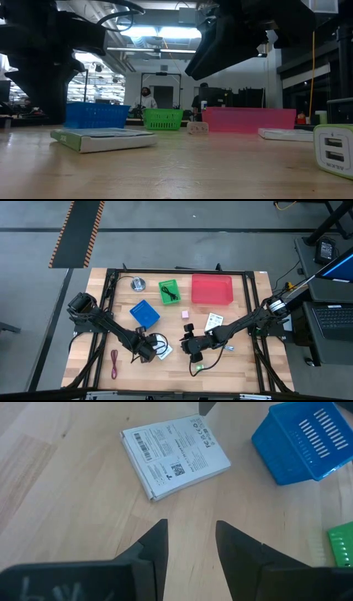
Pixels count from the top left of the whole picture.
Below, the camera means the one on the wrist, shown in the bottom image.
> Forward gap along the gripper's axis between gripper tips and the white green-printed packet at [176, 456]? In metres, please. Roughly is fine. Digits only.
0.12
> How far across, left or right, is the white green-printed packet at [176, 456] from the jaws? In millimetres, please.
12 left
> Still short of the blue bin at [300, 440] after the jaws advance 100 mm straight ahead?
yes
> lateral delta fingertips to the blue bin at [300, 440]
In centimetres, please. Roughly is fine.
22 right
